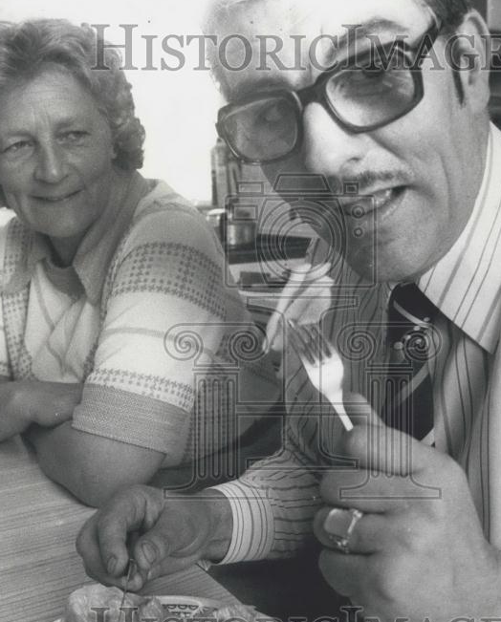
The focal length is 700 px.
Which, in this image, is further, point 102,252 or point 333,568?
point 102,252

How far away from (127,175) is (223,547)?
1.47ft

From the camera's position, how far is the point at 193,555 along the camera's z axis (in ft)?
2.55

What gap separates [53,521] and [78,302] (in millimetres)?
273

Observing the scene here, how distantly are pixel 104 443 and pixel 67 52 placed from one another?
43cm

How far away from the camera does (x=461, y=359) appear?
2.37 ft

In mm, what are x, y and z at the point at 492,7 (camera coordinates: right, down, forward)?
(223, -280, 677)

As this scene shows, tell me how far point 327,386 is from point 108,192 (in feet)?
1.04

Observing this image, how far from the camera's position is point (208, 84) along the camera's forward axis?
0.70m

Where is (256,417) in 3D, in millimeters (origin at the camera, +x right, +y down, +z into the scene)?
(7, 130, 853)

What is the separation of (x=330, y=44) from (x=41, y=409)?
55cm

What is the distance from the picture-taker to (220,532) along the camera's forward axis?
2.69 ft

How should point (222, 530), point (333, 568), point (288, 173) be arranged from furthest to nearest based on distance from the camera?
point (222, 530) > point (288, 173) > point (333, 568)

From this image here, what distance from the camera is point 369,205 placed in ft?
2.24

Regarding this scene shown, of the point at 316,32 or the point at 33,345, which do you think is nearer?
the point at 316,32

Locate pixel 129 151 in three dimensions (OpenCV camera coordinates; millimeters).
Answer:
(-127, -167, 736)

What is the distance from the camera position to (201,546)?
792 millimetres

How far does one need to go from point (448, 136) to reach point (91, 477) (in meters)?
0.54

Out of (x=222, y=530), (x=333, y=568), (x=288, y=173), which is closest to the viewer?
(x=333, y=568)

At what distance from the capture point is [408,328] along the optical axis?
29.8 inches

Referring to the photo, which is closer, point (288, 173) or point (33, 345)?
point (288, 173)

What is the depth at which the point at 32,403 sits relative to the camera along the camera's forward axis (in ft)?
2.92

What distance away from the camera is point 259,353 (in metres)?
0.80
